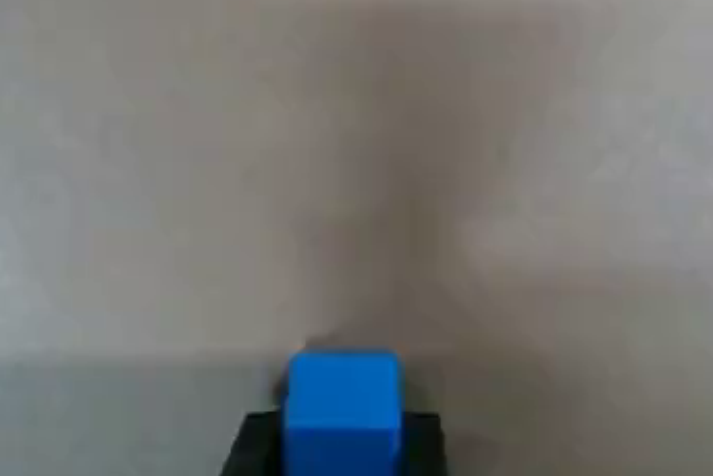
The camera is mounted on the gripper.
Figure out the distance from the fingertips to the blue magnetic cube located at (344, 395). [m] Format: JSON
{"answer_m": 0.023}

